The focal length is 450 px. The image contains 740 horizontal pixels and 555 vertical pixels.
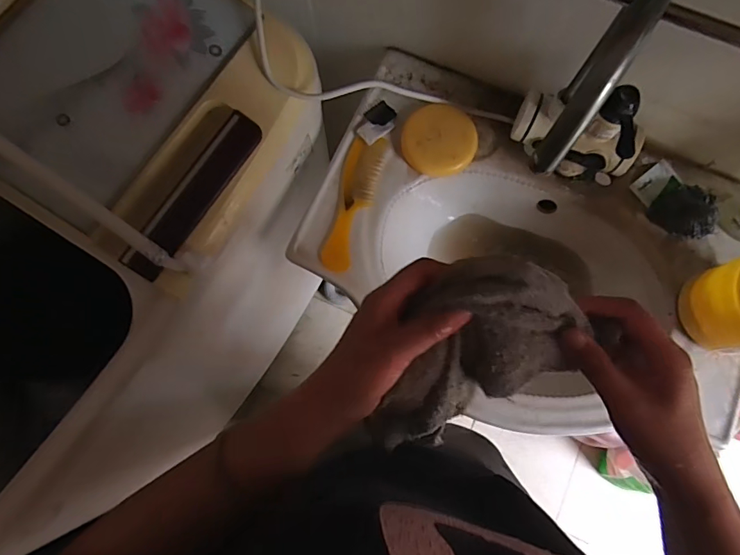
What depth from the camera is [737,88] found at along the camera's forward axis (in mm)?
521

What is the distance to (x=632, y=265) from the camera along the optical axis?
625mm

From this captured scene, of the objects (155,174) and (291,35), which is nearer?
(155,174)

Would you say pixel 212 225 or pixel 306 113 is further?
pixel 306 113

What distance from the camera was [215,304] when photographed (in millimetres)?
657

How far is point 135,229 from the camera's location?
496 mm

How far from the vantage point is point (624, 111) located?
1.621 feet

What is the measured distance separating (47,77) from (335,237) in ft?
1.283

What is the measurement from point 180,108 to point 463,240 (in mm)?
437

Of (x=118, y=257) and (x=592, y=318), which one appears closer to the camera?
(x=592, y=318)

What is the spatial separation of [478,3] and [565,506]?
121.2 centimetres

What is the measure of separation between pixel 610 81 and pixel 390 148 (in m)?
0.365

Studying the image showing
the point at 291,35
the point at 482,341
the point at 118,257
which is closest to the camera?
the point at 482,341

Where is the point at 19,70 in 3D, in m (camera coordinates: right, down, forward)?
(-0.415, -0.245, 0.536)

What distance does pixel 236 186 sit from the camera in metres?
0.544

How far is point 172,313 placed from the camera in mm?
537

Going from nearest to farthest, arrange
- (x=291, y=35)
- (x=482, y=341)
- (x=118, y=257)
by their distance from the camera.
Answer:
1. (x=482, y=341)
2. (x=118, y=257)
3. (x=291, y=35)

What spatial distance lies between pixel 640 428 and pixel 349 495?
0.203 metres

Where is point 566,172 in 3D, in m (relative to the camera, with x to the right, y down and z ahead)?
(0.273, -0.145, 0.629)

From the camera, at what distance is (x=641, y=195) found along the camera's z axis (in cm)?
63.3

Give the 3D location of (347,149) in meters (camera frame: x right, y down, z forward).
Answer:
(-0.032, -0.181, 0.638)

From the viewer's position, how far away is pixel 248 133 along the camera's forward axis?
0.547m

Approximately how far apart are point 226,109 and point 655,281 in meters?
0.596
